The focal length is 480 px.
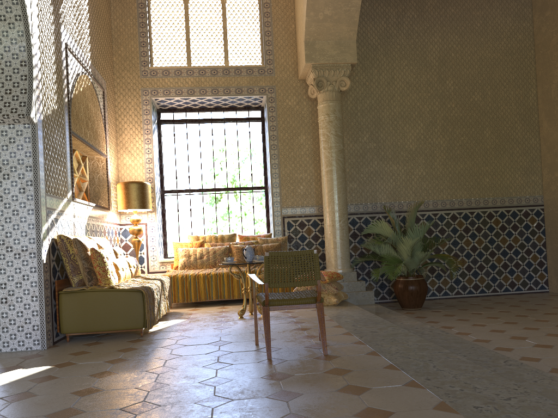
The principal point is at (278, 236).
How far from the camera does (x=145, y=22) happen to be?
11.7 m

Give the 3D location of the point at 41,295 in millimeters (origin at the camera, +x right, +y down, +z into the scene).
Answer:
(-3232, 809, 6571)

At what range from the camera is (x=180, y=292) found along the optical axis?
10386 millimetres

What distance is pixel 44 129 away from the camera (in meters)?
7.00

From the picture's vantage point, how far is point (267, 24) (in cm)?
1203

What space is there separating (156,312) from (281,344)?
2.59m

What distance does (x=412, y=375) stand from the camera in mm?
4512

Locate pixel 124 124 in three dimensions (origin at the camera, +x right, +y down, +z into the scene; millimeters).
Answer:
(-3726, -2680, 11636)

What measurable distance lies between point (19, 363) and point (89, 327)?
48.6 inches

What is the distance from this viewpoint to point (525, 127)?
1265cm

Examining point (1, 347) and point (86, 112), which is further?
point (86, 112)

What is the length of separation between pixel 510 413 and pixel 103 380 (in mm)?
3724

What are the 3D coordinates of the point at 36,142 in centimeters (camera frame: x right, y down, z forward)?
(-332, -127, 660)

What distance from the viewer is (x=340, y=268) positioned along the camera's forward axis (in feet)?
36.6

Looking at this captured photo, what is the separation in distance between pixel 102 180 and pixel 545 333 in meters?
8.92

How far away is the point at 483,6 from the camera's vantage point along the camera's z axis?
12611 mm

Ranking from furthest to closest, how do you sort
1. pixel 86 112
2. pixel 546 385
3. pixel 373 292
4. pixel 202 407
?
pixel 373 292
pixel 86 112
pixel 546 385
pixel 202 407

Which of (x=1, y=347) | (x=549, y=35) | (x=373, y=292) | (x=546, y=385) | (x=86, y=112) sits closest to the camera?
(x=546, y=385)

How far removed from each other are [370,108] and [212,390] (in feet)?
31.5

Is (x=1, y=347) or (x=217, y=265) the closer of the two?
(x=1, y=347)

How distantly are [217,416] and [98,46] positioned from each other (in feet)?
30.3

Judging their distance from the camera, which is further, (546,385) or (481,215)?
(481,215)

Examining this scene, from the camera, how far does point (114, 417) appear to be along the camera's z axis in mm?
3785
